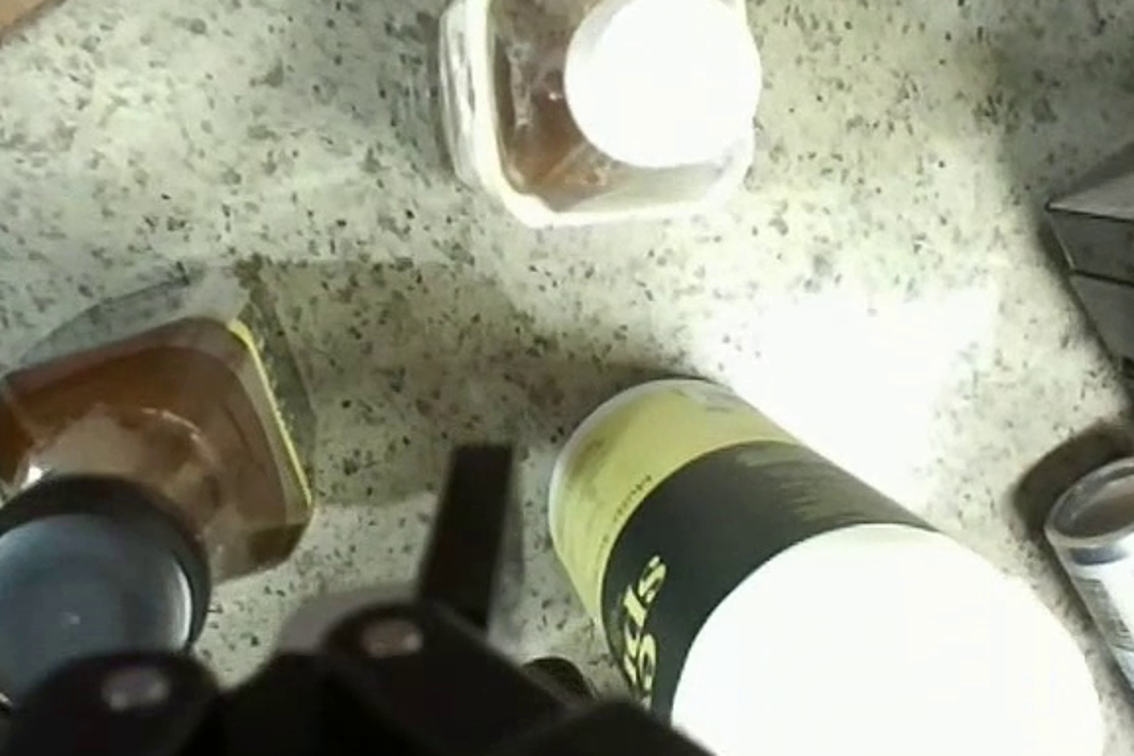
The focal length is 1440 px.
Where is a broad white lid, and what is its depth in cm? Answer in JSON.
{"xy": [666, 73], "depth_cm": 24.7}
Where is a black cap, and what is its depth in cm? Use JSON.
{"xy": [87, 579], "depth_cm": 24.0}
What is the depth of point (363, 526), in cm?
46.6
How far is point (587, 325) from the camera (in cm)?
47.2
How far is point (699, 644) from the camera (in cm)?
30.1
